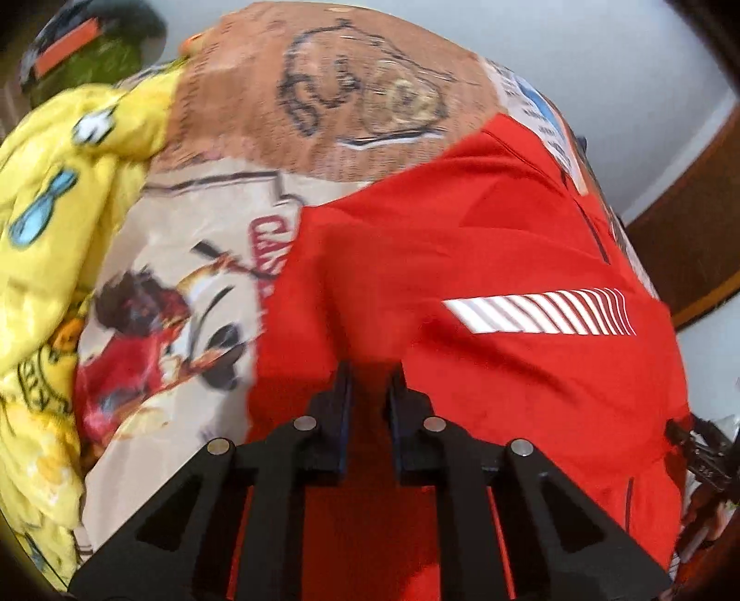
- white striped chest logo in frame: Yes.
- large red jacket in frame: Yes.
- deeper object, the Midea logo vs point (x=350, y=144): Not visible.
- point (x=471, y=458) z-depth: 6 centimetres.
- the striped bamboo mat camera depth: Not in view.
- point (x=405, y=125) distance from viewpoint: 29 centimetres.
